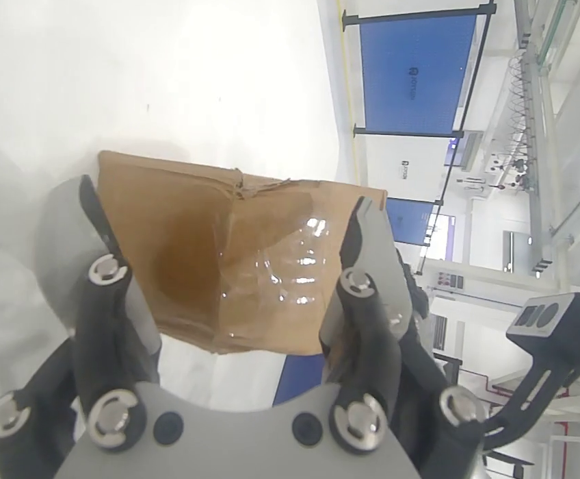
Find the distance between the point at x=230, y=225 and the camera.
Around 4.5 inches.

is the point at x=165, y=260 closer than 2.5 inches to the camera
No.

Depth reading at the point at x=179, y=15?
Roughly 7.0 inches from the viewpoint.

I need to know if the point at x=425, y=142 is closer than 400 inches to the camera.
Yes.

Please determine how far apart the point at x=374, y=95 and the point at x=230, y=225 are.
That's roughly 157.2 inches.

